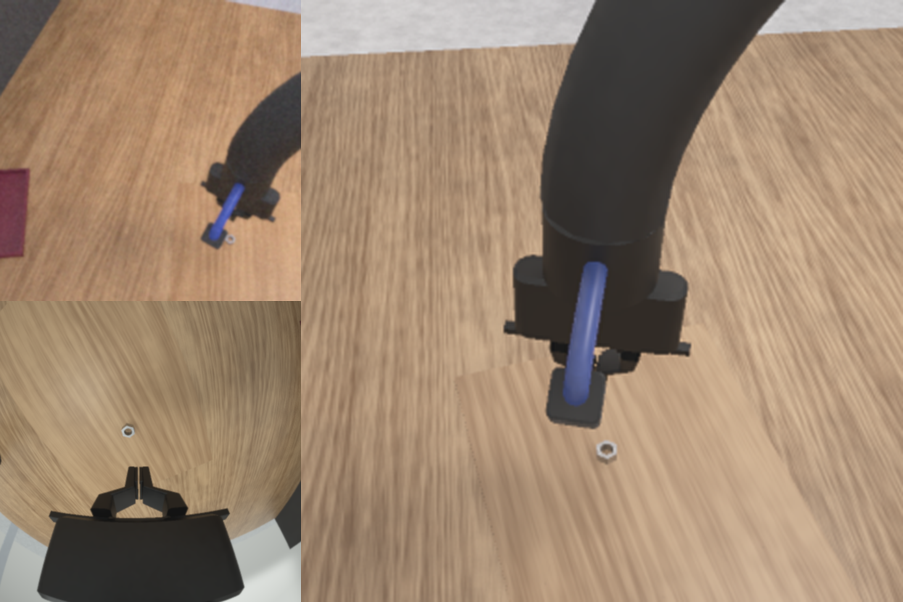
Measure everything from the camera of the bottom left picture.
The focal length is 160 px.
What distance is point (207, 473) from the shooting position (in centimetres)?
28.2

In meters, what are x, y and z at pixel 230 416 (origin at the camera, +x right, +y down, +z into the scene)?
(0.124, -0.051, 0.213)

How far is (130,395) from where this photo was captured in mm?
180

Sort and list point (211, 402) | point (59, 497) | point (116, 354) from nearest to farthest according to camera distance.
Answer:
point (116, 354)
point (211, 402)
point (59, 497)

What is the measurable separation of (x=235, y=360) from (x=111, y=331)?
163 mm

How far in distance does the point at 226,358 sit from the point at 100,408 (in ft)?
0.593

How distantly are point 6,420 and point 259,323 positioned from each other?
0.423 metres

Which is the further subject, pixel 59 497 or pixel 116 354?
pixel 59 497

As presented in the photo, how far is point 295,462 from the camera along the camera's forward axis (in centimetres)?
32.6

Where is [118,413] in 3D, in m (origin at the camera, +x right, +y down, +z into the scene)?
(-0.041, -0.049, 0.193)

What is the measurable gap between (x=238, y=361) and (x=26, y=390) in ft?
0.973

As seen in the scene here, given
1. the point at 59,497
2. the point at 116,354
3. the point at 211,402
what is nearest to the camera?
the point at 116,354

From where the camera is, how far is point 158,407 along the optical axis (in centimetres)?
19.3

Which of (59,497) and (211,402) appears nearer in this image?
(211,402)

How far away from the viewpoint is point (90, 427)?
0.657ft

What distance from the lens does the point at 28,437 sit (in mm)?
198

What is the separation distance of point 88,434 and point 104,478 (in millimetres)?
91

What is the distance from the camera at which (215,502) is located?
0.354m

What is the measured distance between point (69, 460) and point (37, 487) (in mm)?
138

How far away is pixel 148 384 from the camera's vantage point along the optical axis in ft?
0.570

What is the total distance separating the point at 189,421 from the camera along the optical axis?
0.211m

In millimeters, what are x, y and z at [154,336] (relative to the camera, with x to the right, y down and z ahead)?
(7, -127, 140)
